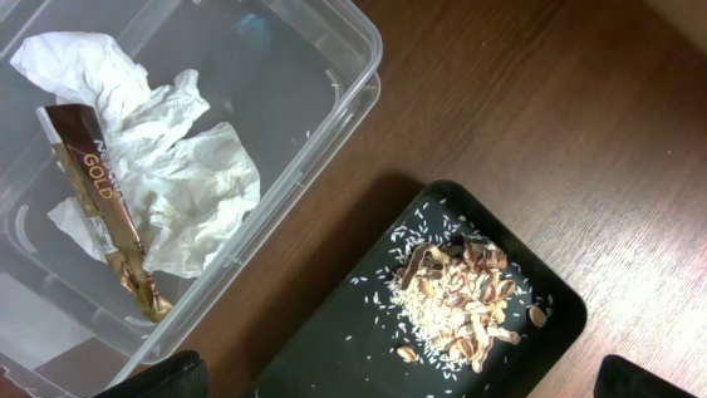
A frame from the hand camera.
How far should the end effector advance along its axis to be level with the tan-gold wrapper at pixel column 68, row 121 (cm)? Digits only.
20.7

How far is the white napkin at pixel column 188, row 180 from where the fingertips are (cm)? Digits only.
29.3

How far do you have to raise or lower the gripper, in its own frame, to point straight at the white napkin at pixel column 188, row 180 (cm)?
3.1 down

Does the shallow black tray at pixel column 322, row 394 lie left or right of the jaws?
left

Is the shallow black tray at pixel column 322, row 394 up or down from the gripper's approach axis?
down

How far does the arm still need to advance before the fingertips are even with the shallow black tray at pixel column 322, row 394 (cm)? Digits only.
19.9

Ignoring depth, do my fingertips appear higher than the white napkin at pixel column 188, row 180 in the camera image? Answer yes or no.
no

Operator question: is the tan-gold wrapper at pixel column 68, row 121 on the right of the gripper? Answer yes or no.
no

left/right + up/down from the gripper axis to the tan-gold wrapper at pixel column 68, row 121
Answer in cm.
22.7 left; 2.1 up

